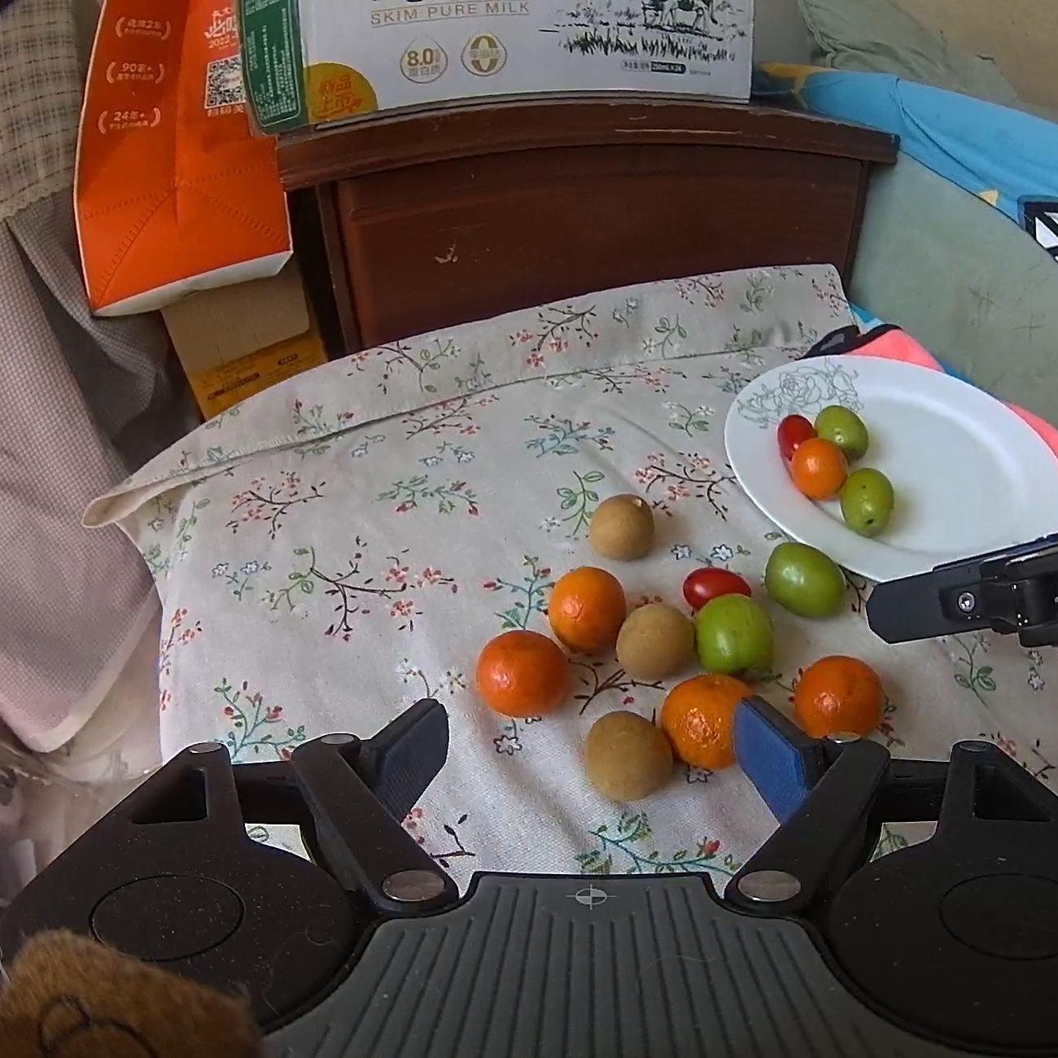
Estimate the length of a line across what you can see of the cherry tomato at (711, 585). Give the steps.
Real span ≈ 2.4 cm
Edge pixels: (683, 594), (741, 577)
Span in the image = √((741 - 683)² + (594 - 577)²) = 60 px
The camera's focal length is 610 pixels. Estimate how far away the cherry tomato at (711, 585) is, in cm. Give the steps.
Depth = focal length · real span / span in the image = 610 · 2.4 / 60 = 24.4 cm
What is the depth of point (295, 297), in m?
0.41
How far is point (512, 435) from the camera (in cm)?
33.1
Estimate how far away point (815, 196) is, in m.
0.42
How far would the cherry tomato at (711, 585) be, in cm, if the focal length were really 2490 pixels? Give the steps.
Depth = focal length · real span / span in the image = 2490 · 2.4 / 60 = 99.6 cm
